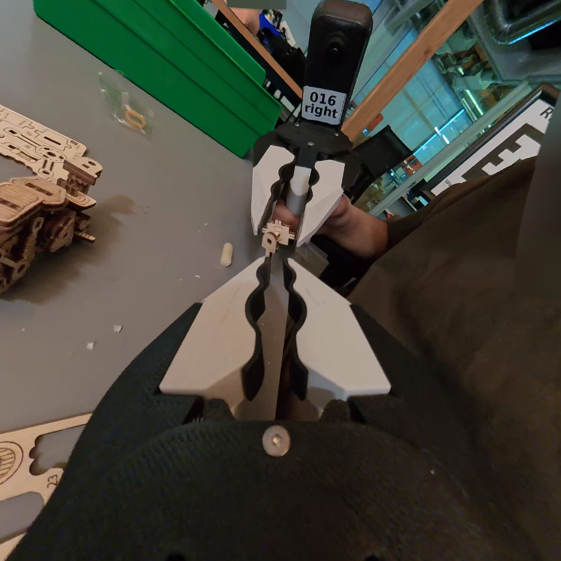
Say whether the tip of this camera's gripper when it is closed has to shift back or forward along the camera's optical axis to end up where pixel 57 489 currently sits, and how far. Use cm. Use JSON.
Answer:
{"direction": "back", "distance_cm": 10.4}

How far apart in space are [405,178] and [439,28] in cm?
260.2

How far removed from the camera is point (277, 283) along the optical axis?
10.48 inches

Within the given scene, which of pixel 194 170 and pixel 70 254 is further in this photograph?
pixel 194 170

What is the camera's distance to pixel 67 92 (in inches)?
8.68

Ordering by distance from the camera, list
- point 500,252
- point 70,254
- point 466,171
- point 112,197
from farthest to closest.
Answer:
point 466,171 → point 500,252 → point 112,197 → point 70,254

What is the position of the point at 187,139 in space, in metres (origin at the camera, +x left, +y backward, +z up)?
(0.127, -0.323, 0.194)

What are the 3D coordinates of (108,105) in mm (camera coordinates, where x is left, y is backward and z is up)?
(178, -244, 181)

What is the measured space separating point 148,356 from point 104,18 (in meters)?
0.399

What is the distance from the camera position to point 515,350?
167 mm

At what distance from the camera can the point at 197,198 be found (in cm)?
26.0

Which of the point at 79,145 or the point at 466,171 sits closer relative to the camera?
the point at 79,145

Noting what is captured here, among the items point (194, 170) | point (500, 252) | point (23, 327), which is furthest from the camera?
point (194, 170)

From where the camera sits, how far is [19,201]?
97mm

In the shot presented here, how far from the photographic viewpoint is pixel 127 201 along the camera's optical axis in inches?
7.68

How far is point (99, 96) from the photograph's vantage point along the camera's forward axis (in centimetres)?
24.9

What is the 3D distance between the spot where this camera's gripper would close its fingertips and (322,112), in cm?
17.0

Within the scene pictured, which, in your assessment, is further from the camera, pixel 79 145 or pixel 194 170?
pixel 194 170

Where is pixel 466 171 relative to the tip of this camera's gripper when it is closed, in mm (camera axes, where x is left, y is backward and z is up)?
(-483, -458, 269)

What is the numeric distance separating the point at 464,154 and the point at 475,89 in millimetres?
5330

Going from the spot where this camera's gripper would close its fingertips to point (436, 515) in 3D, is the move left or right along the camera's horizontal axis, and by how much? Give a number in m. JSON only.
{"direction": "right", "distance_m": 0.027}

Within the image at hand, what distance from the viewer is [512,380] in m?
0.160

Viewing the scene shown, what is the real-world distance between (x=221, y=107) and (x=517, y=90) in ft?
13.493

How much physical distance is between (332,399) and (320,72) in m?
0.248

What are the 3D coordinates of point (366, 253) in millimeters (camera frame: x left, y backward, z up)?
(-141, -385, 44)

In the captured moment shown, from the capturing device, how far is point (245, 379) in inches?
2.72
